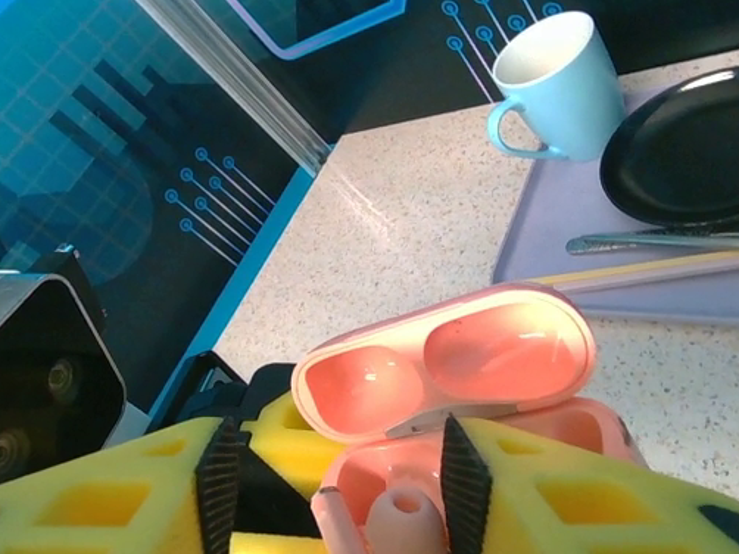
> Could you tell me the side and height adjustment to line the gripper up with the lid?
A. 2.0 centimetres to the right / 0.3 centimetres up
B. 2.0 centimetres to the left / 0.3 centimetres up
A
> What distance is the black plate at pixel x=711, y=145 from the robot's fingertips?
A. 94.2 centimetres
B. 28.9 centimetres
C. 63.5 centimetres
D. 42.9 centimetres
D
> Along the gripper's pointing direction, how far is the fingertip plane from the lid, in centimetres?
1.7 centimetres
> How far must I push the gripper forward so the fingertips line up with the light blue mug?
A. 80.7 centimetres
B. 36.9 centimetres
B
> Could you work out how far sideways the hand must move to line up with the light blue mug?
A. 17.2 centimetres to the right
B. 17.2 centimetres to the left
A
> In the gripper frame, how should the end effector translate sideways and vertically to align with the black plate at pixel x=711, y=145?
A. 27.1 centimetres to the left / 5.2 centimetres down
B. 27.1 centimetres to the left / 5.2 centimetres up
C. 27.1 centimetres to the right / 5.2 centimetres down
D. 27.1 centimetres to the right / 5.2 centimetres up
C
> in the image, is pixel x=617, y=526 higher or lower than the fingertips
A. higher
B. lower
B
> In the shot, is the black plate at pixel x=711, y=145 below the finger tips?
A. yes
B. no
B
